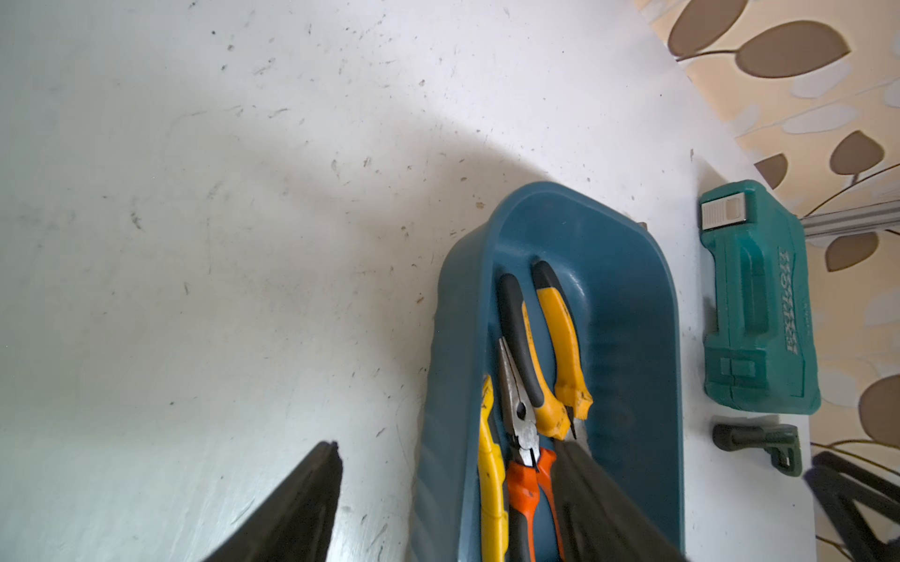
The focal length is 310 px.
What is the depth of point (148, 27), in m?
0.14
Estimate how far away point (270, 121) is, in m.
0.15
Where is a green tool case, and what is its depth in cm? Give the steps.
Location: (761, 350)
Endpoints: (757, 182), (763, 412)
Size in pixels = sqrt((763 - 757)**2 + (412 - 182)**2) = 230 px
Physical size ~ 23.4 cm
Distance = focal length * physical size / size in pixels = 310 * 23.4 / 230 = 31.5 cm
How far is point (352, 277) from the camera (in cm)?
16.7
